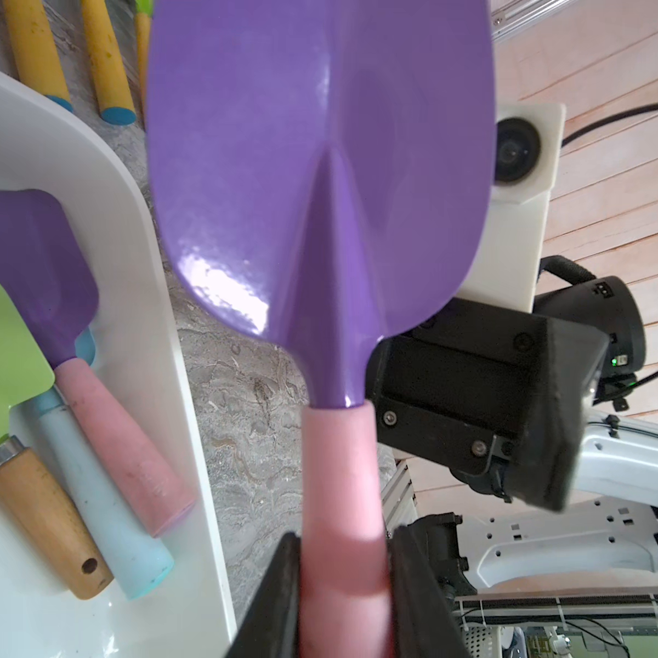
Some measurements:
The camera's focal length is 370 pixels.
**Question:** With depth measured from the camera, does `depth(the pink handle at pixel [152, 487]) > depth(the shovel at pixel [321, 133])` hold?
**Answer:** yes

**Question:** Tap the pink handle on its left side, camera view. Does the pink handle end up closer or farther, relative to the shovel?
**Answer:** closer

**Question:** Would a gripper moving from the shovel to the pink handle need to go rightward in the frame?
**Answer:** no

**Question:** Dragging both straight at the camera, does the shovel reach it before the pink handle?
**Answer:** yes

